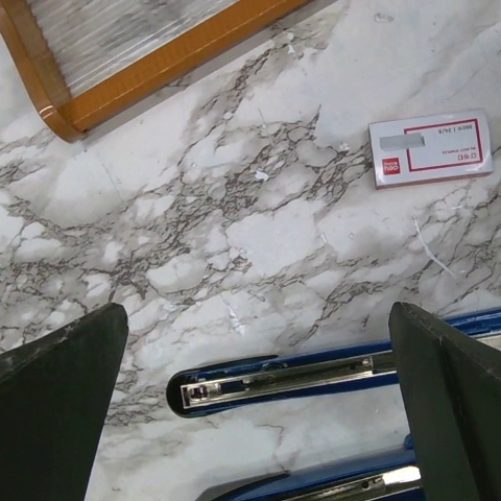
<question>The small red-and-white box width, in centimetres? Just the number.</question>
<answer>4.0</answer>
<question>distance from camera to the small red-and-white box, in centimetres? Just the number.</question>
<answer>26.8</answer>
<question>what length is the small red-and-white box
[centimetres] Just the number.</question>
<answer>6.7</answer>
